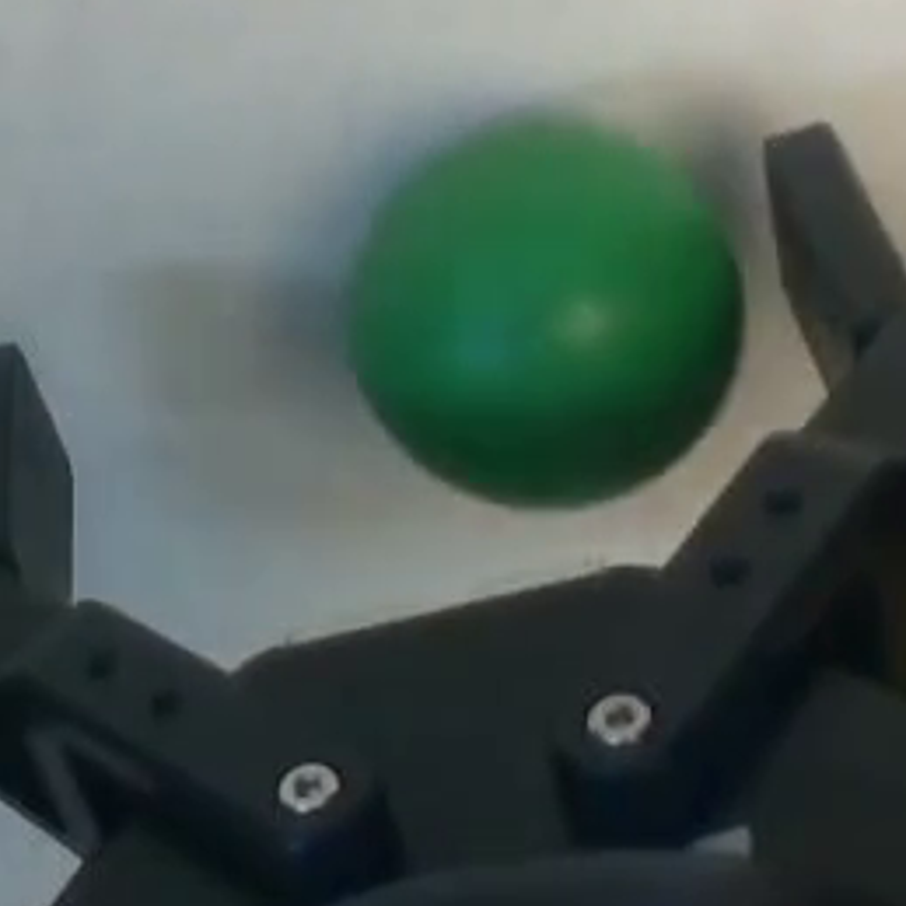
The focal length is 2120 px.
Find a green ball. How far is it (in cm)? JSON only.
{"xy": [547, 278], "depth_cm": 21.5}
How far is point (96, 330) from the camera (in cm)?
27.2
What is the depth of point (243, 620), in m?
0.30
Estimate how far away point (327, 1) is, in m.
0.24
